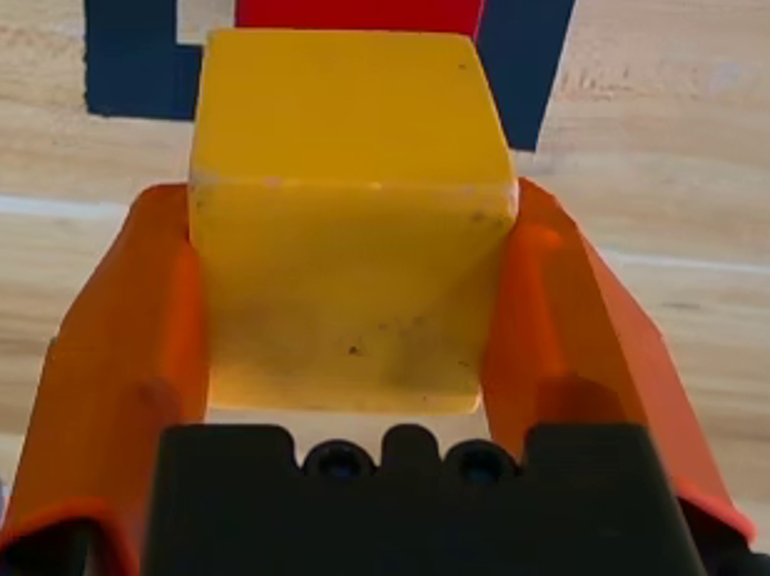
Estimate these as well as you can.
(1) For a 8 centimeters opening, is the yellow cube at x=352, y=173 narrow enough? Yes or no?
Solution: yes
